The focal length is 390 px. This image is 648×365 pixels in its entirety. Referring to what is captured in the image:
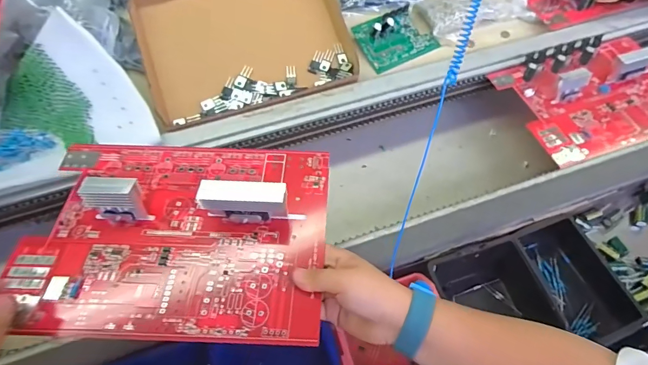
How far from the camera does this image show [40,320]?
0.34 m

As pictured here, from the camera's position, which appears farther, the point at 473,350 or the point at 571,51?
the point at 571,51

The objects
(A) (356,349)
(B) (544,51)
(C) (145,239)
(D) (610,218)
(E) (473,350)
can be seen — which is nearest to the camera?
(E) (473,350)

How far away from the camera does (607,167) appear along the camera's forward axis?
51.6 centimetres

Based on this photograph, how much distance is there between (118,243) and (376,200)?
407 millimetres

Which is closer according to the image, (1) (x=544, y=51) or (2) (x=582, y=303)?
(2) (x=582, y=303)

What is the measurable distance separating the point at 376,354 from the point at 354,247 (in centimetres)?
12.7

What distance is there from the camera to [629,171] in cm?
51.3

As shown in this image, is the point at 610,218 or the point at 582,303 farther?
the point at 610,218

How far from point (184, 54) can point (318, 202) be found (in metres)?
0.43

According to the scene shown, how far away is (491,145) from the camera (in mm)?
700

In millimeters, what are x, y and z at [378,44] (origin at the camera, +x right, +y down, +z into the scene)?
(98, -244, 682)

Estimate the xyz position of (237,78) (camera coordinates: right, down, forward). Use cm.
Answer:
(-13.8, -16.7, 63.6)

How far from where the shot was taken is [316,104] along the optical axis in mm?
617

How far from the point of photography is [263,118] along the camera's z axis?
60.3cm

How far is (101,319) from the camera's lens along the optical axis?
33.8 cm

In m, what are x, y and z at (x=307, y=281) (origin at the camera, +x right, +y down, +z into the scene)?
(-0.014, 0.086, 0.339)

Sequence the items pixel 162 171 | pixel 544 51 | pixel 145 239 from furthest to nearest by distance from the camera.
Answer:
pixel 544 51 → pixel 162 171 → pixel 145 239

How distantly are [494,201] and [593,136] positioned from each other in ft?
0.68

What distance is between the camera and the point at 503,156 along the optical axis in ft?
2.25

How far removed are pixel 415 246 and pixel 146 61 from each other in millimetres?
499

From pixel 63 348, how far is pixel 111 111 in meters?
0.32

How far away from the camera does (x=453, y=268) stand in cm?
51.1
